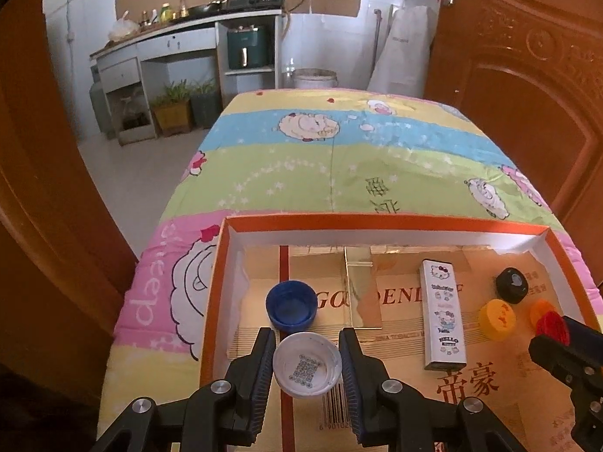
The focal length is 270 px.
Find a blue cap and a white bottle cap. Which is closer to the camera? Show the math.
Blue cap: pixel (291, 306), depth ≈ 15.5 cm
White bottle cap: pixel (306, 365), depth ≈ 11.6 cm
Depths: 11.6 < 15.5
Closer to the camera: white bottle cap
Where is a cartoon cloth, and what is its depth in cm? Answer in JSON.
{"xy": [349, 164], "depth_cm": 27.2}
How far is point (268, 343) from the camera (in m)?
0.106
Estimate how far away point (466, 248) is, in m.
0.201
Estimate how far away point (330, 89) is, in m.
0.463
